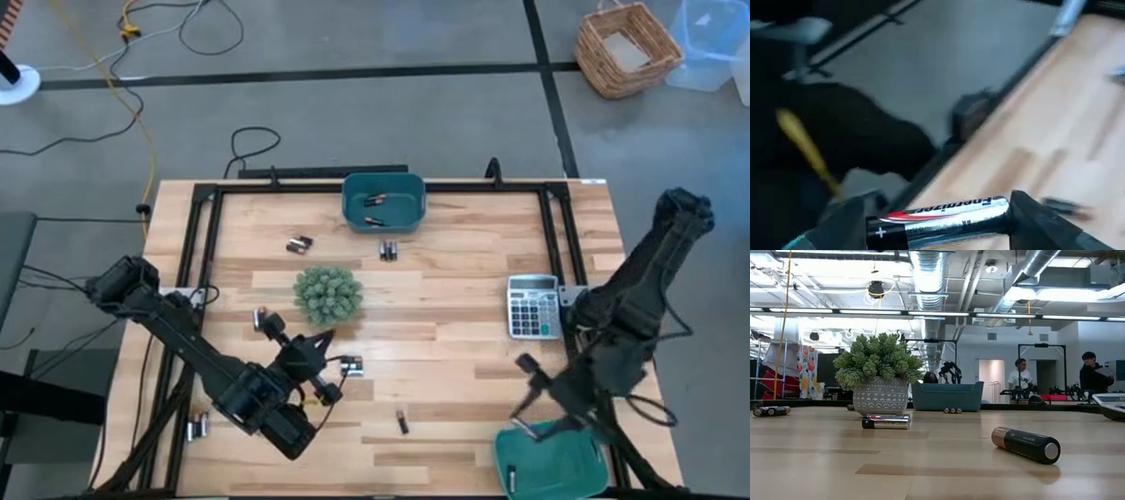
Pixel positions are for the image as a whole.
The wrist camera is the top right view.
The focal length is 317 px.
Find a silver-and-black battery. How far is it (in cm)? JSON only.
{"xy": [938, 223], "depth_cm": 10.3}
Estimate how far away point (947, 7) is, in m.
2.62
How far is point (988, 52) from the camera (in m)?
2.01
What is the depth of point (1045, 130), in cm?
42.8
